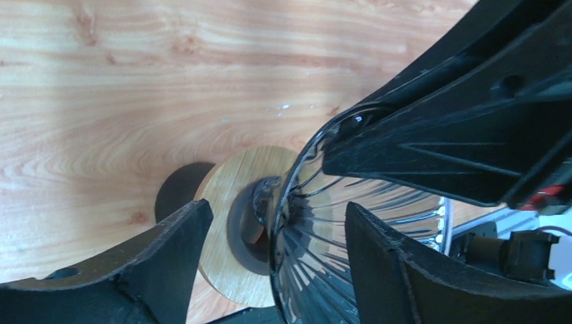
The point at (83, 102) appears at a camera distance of 28.1 cm.
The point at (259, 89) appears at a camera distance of 37.9 cm.
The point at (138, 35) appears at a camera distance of 30.7 cm.
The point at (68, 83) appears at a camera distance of 27.5 cm.
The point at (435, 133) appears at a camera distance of 14.0 cm.
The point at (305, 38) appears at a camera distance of 41.7 cm.
